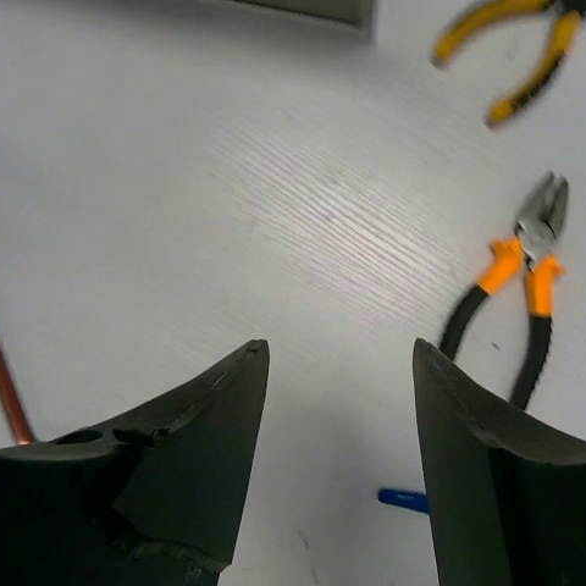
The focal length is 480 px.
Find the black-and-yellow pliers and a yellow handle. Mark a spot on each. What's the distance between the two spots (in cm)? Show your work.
Black-and-yellow pliers: pixel (458, 31), depth ≈ 29.6 cm
Yellow handle: pixel (509, 256), depth ≈ 28.2 cm
Offset across the image ≈ 14.5 cm
Depth offset = 29.6 − 28.2 = 1.4 cm
Straight-line distance = √(offset across the image² + depth offset²) = √(14.5² + 1.4²) = 14.6 cm
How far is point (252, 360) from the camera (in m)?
0.128
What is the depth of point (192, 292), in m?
0.289
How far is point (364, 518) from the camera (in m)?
0.283
